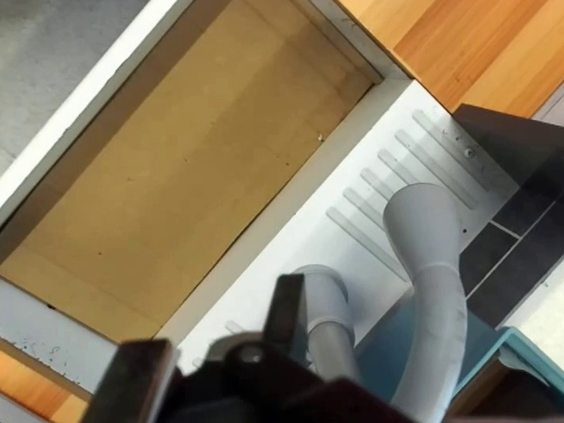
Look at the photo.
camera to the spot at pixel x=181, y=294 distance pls 0.51 m.
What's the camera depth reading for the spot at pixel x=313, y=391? 0.09 m.
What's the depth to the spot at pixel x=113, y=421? 0.10 m.
